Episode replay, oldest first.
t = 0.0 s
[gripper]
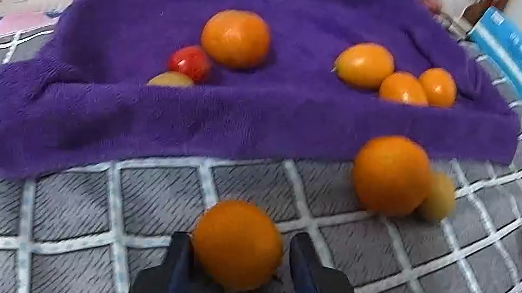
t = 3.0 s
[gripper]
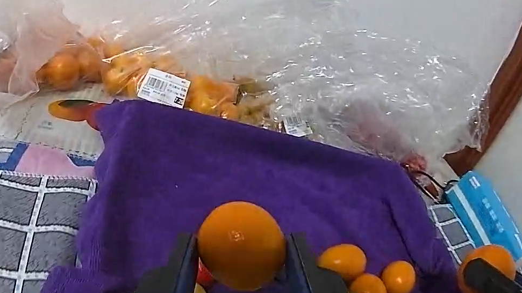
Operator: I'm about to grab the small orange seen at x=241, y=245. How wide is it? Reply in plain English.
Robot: The physical width of the small orange seen at x=241, y=245 comes out to 1.2in.
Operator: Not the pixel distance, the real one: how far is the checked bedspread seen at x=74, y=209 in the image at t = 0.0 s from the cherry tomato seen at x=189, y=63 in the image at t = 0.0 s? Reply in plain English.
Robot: Measured point to point, the checked bedspread seen at x=74, y=209 in the image at t = 0.0 s and the cherry tomato seen at x=189, y=63 in the image at t = 0.0 s are 3.6in apart.
